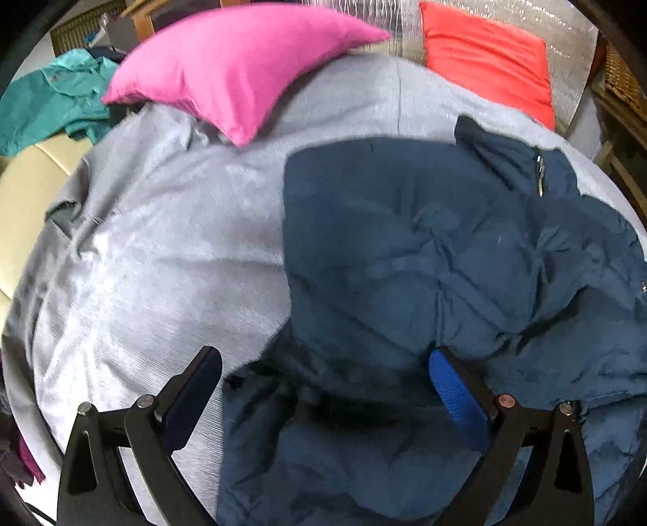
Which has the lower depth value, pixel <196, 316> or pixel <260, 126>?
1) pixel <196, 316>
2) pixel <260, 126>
1
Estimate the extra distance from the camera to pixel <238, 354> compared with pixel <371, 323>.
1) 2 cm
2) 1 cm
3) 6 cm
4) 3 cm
4
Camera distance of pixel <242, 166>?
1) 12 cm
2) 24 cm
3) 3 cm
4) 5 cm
2
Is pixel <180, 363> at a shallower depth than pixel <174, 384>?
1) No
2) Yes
1
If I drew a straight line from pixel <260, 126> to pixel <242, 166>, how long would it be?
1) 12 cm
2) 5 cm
2
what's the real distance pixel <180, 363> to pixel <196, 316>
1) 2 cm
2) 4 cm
2
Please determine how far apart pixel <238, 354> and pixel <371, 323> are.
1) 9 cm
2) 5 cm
1
